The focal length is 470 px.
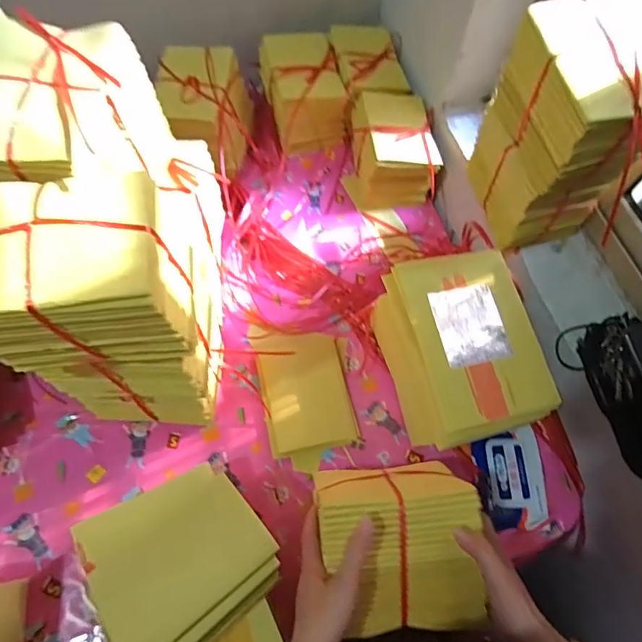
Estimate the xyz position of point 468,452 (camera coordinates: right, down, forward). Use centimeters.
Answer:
(22.4, 19.8, 68.0)

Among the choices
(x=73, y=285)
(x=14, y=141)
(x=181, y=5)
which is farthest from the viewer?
(x=181, y=5)

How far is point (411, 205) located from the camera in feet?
2.894

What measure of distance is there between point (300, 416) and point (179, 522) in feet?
0.708

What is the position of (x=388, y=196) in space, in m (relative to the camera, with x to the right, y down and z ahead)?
(0.127, -0.227, 0.850)

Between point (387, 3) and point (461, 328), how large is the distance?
0.678m

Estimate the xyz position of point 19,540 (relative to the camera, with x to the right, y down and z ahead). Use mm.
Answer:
(-383, 283, 623)

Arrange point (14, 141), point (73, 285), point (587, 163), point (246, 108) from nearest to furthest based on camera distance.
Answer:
point (73, 285) → point (14, 141) → point (587, 163) → point (246, 108)

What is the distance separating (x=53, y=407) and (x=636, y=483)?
0.796 m

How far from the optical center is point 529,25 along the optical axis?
51.2 cm

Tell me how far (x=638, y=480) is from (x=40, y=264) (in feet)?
2.218

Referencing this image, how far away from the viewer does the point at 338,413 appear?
67.9 cm

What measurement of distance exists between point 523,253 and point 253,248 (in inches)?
17.36

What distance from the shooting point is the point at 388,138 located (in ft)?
2.614

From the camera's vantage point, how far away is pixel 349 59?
2.860ft

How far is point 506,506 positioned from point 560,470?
11.0 cm

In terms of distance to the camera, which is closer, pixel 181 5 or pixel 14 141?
pixel 14 141

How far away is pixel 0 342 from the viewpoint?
39.5cm

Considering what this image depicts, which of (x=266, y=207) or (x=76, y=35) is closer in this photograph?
(x=76, y=35)

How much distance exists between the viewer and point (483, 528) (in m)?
0.450

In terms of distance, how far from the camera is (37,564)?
61.2cm

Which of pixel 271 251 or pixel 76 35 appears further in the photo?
pixel 271 251

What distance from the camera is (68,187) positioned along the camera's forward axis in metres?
0.398
